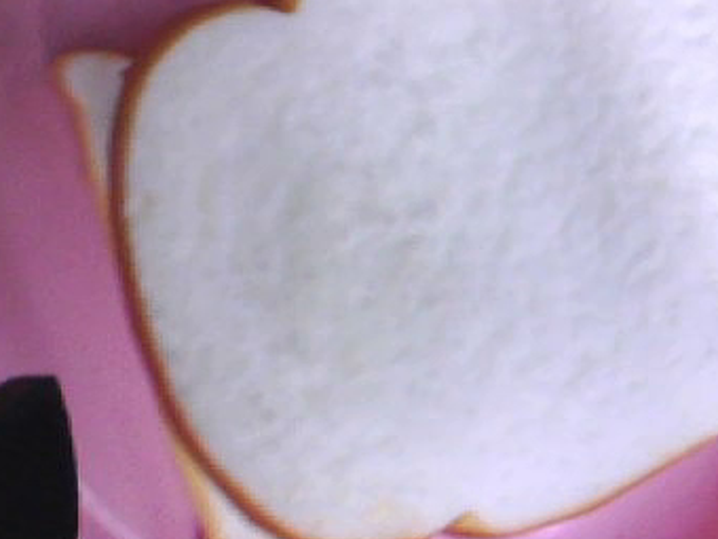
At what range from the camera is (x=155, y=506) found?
0.690ft

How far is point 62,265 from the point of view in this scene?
20.1 cm

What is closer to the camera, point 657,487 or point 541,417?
point 541,417

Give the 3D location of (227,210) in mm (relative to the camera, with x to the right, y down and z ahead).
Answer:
(-23, -10, 186)

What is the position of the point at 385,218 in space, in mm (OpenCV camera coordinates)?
(5, -9, 187)

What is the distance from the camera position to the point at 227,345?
7.45 inches

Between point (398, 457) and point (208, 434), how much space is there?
0.03 metres

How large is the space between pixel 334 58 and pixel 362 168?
0.066 ft

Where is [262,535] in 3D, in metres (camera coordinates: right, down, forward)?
(-0.017, 0.048, 0.199)

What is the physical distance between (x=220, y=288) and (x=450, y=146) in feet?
0.16

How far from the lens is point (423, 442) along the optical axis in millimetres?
192

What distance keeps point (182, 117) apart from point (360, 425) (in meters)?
0.06

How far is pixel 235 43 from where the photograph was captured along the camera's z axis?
18.2 centimetres

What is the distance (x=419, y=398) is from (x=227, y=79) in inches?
2.61

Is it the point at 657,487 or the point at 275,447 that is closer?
the point at 275,447

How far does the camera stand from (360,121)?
184 millimetres

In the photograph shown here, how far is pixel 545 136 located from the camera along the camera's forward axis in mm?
187

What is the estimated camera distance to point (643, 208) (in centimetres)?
18.8

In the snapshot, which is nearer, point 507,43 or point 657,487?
point 507,43

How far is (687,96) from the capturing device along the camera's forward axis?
0.612ft

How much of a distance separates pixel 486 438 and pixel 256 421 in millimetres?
41
